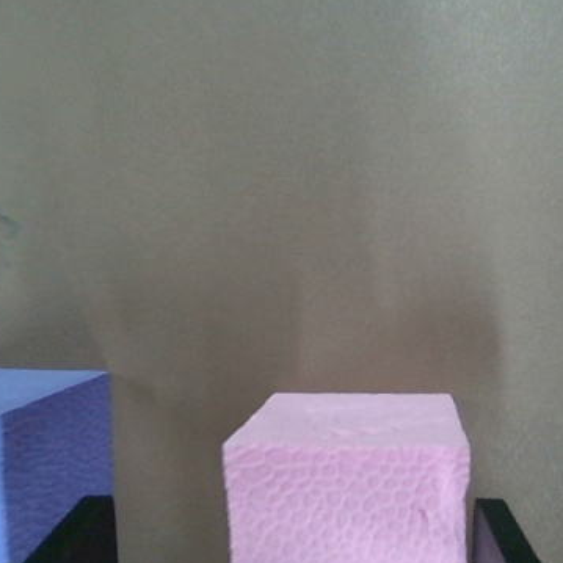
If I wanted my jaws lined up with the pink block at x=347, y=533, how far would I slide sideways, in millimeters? right 14 millimeters
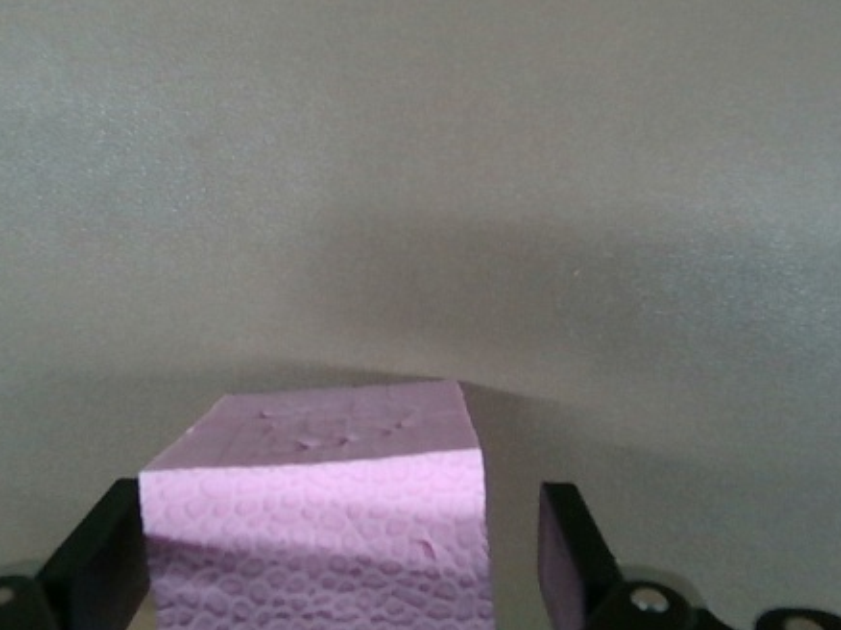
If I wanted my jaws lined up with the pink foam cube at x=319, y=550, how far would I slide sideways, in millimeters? left 2 millimeters
